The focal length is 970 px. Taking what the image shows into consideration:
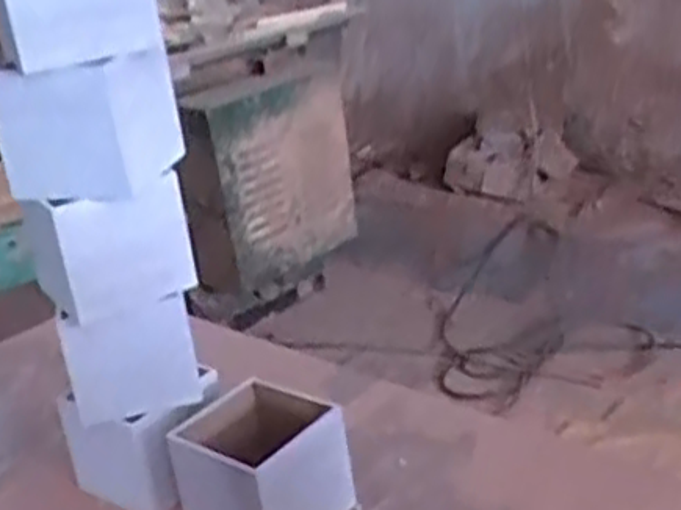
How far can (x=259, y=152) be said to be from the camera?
2.875m

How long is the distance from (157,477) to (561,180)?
2.112 meters

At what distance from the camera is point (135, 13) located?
785mm

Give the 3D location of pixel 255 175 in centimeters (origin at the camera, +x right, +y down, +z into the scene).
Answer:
(-24.6, -23.0, 282.5)

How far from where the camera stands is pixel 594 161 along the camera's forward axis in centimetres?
274.1

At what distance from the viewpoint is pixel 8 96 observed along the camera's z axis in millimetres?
800

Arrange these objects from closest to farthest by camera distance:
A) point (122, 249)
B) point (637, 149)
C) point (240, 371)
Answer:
point (122, 249)
point (240, 371)
point (637, 149)

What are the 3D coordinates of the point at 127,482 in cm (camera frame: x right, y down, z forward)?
(-20.2, 21.6, 92.1)

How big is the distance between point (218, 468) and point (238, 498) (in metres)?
0.030

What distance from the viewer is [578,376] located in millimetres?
2220

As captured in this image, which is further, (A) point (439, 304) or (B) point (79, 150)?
(A) point (439, 304)

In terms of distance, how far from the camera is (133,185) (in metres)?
0.805

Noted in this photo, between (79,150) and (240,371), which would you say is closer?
(79,150)

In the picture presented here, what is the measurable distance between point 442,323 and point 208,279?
0.711 metres

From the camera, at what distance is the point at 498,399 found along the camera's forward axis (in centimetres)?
243.2

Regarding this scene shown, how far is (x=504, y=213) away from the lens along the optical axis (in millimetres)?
2659

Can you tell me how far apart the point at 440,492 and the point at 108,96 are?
0.451m

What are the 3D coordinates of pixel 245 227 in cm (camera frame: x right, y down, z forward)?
(-27.3, -7.8, 277.4)

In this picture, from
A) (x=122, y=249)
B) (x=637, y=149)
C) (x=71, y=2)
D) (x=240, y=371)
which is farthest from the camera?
(x=637, y=149)

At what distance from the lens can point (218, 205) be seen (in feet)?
9.090

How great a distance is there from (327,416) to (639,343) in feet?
5.333

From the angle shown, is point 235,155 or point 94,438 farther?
point 235,155

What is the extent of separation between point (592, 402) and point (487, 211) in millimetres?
669
